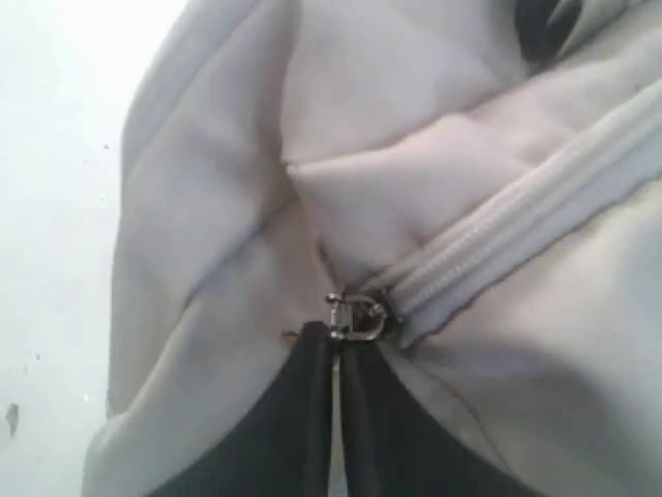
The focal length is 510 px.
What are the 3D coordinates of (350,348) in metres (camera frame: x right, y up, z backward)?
(0.004, -0.024, -0.103)

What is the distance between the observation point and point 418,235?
4.37 inches

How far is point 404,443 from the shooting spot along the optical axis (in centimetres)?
7.1

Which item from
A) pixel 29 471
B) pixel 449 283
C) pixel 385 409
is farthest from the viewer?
pixel 29 471

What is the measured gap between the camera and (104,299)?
0.287m

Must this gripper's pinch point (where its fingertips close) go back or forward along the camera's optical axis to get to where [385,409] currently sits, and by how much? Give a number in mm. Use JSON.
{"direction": "back", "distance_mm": 39}

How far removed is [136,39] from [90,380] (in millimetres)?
241

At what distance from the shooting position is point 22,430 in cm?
26.1

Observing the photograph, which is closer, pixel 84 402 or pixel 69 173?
pixel 84 402

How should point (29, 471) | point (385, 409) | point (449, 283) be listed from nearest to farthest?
point (385, 409) → point (449, 283) → point (29, 471)

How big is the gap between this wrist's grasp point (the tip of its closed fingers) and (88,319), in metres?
0.212

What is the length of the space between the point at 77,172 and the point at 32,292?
0.080m

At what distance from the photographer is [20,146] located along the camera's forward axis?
34.4cm

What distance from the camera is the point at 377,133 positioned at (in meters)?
0.118

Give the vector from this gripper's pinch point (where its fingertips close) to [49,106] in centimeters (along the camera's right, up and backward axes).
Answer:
(-19.6, 11.8, -23.7)

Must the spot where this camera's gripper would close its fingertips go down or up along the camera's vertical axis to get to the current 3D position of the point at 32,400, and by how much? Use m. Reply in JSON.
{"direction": "down", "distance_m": 0.056}

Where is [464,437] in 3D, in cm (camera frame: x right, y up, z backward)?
(2.9, -4.6, -11.2)

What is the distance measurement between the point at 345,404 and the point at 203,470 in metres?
0.035

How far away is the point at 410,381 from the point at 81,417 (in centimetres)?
21.4

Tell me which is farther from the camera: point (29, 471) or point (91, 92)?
point (91, 92)

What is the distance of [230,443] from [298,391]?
0.056 feet

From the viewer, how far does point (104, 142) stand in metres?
0.336

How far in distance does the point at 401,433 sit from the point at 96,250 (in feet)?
0.891

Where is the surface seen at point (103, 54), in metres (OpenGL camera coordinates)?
(-0.163, 0.125, -0.372)

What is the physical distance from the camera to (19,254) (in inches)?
12.07

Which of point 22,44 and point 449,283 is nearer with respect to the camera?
point 449,283

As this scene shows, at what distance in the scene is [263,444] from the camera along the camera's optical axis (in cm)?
7.1
